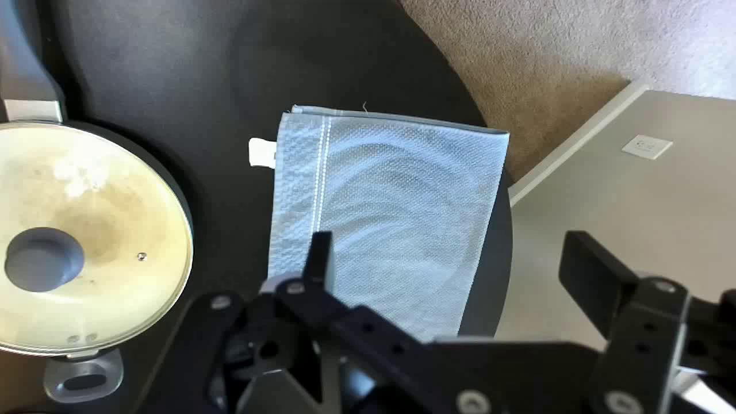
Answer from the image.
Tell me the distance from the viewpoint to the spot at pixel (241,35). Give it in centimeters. 48.8 cm
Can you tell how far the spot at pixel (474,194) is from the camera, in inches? 22.9 in
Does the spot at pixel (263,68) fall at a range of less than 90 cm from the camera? yes
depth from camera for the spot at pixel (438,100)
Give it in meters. 0.564 m
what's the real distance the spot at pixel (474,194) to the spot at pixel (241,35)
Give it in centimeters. 35.7 cm
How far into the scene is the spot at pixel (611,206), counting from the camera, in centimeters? 112.8 cm
